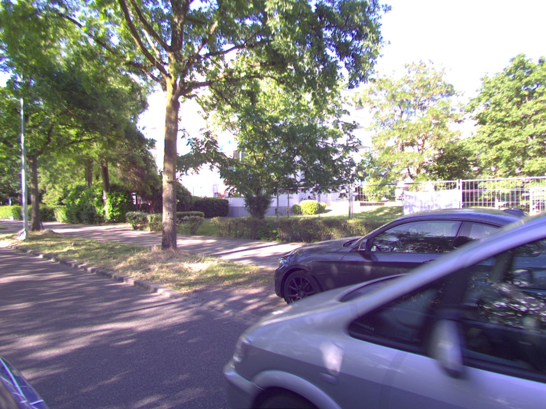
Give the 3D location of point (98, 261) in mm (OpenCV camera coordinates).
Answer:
(-4787, 1520, 9454)

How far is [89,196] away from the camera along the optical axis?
2556 cm

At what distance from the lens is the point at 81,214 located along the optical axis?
1000 inches

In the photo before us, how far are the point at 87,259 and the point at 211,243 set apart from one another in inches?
176

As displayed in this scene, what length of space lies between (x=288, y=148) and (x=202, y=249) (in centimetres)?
747

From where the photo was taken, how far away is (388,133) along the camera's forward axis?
25.5 metres

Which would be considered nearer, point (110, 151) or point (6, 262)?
point (6, 262)

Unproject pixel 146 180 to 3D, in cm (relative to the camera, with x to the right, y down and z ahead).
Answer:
(-893, -167, 2424)

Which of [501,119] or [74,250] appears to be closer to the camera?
[74,250]

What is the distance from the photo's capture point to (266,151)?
1689 centimetres

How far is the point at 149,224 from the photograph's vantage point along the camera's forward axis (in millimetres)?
19550

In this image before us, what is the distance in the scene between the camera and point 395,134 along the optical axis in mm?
25381

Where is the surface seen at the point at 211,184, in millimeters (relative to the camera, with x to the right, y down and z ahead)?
(-6509, -2091, 36446)

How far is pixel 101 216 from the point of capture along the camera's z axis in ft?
80.8

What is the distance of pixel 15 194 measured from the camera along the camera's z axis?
71.6 m

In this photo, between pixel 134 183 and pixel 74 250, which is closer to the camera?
pixel 74 250

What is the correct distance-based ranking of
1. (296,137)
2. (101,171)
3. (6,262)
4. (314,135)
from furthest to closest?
(101,171) > (314,135) > (296,137) > (6,262)

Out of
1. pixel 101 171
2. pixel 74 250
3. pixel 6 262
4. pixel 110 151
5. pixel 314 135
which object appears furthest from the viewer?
pixel 101 171

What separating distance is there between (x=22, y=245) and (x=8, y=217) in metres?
34.8

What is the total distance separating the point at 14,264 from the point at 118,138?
482 inches

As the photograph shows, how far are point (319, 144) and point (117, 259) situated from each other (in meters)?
11.3

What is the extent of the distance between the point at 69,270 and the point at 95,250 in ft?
10.9

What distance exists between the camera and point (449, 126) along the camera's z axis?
23152mm
